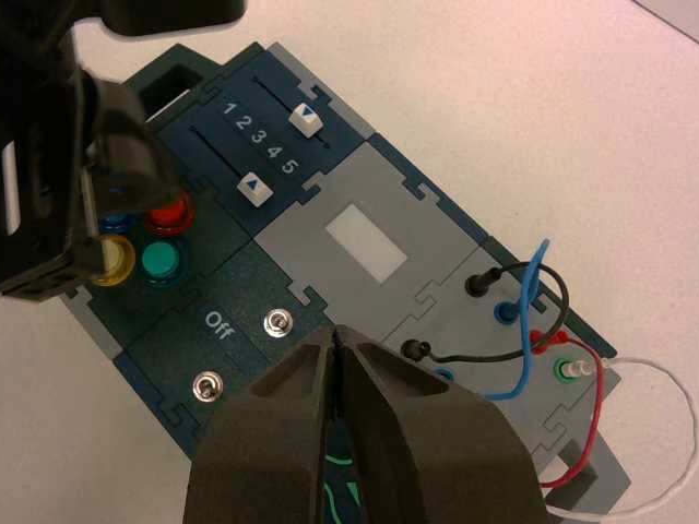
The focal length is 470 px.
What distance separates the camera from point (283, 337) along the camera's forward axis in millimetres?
265

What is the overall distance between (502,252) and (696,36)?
1.083ft

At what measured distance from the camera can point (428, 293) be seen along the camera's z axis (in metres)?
0.28

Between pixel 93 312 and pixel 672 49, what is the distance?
0.53 m

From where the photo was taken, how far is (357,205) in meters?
0.29

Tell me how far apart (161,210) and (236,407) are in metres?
0.21

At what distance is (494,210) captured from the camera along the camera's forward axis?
0.39 m

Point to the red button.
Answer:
(172,214)

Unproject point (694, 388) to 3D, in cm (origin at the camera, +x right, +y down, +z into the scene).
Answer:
(25.0, 9.2, 36.0)

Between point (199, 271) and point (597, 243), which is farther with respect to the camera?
point (597, 243)

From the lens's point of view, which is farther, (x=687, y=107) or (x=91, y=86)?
(x=687, y=107)

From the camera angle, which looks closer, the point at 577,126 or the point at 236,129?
the point at 236,129

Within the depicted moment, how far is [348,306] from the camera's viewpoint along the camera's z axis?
10.77 inches

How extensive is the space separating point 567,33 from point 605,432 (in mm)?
348

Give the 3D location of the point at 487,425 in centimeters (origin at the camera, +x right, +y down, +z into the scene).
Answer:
(2.3, 2.7, 7.9)

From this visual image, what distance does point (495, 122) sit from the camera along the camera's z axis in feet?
1.35

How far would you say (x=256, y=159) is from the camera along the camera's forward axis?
0.29 meters

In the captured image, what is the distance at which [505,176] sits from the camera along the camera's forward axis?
1.310 ft
